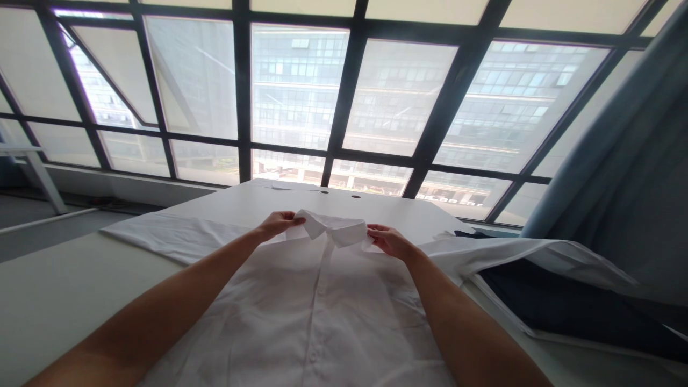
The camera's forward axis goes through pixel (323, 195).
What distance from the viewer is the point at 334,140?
1465 millimetres

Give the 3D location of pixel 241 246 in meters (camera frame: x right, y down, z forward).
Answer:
(-0.152, 0.125, 0.317)

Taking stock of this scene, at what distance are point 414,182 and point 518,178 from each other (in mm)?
1033

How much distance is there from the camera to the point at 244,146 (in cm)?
163.6

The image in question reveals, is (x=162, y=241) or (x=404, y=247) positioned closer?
(x=404, y=247)

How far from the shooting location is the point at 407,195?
157.7cm

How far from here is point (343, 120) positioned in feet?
4.548

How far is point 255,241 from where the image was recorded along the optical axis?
34.8 centimetres

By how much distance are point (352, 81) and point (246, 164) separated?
51.82 inches

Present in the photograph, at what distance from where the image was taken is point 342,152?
5.010 ft

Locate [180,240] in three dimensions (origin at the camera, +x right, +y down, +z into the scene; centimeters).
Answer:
(-36.9, 15.5, 44.5)

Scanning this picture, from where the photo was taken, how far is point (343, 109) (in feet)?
4.488

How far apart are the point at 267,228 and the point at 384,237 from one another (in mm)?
266

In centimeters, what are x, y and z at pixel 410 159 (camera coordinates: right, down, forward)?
(77.3, -41.7, 152.1)

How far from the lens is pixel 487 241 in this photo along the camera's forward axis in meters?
0.480

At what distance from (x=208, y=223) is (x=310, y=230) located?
0.340 meters

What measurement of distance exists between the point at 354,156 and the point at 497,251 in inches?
51.35

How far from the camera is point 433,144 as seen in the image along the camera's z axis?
4.721 ft

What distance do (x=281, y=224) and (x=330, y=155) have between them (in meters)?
1.291
